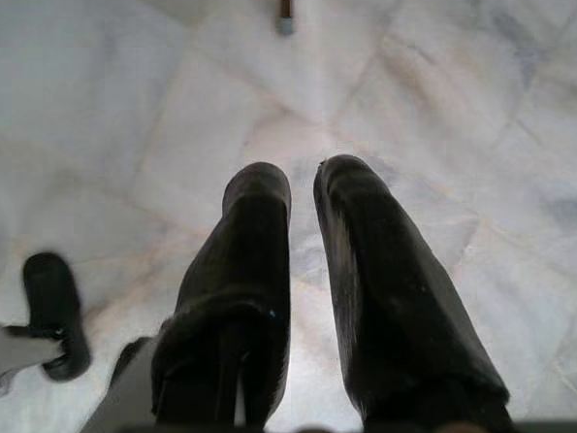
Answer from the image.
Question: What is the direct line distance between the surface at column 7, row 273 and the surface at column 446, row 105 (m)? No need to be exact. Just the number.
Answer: 0.78

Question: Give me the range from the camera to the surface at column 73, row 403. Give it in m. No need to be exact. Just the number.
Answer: 0.63

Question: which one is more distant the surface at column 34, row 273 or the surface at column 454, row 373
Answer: surface at column 34, row 273

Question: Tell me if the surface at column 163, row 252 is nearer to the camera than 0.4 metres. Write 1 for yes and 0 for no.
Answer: 0

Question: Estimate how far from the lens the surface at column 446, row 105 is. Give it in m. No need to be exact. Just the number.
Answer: 0.71

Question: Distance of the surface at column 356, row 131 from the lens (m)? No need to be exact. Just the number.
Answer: 0.68

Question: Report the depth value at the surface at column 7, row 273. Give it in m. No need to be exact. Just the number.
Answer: 0.61

